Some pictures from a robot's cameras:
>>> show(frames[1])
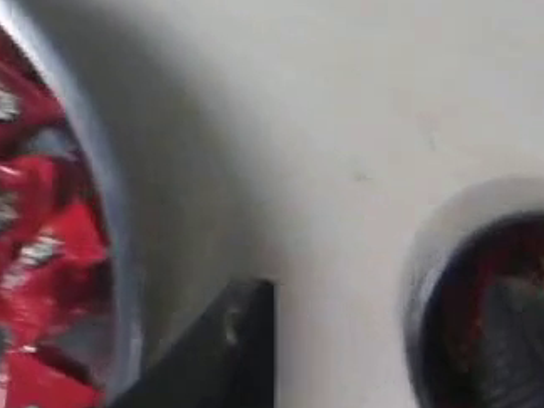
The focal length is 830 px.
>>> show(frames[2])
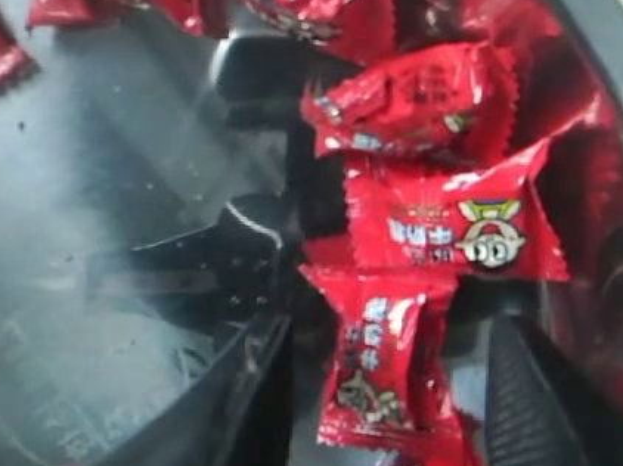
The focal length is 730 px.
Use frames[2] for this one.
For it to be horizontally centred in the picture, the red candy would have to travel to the left.
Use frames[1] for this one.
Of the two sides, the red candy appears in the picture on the left.
